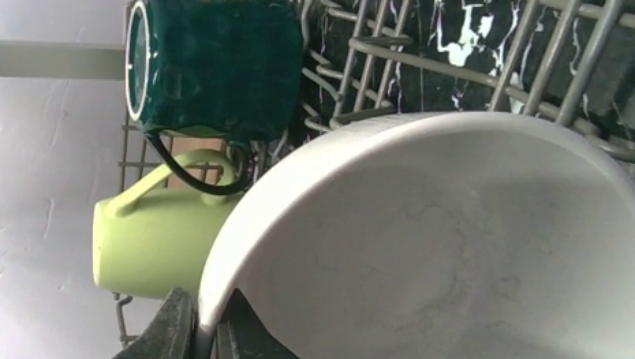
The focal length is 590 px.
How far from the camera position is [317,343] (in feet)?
0.532

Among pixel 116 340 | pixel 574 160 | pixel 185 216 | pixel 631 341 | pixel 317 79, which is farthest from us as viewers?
pixel 116 340

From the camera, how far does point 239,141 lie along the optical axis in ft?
1.185

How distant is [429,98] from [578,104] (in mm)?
76

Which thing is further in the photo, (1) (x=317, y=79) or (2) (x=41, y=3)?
(2) (x=41, y=3)

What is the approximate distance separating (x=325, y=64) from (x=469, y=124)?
222 millimetres

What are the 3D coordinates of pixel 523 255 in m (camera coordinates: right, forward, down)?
(0.051, 0.158, 0.020)

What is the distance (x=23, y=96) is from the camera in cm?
72.5

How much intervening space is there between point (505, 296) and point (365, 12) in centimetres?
17.9

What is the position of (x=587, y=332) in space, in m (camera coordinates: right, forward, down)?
(0.066, 0.157, 0.038)

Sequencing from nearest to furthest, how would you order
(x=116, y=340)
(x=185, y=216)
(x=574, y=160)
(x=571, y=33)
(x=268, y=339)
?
(x=268, y=339) → (x=574, y=160) → (x=571, y=33) → (x=185, y=216) → (x=116, y=340)

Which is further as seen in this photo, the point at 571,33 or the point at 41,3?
the point at 41,3

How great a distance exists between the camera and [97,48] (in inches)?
19.66

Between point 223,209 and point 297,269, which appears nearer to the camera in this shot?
point 297,269

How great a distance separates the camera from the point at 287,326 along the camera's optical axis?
0.507ft

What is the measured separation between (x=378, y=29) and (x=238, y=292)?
0.633 feet

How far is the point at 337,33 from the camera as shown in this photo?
32.8cm

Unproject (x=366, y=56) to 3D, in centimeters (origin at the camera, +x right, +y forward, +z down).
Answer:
(2.2, 29.3, -5.8)

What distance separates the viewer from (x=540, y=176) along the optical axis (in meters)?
0.140

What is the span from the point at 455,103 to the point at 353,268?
0.350 ft

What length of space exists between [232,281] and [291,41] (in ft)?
0.805

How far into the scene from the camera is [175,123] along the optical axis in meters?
0.322

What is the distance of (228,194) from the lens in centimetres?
38.3
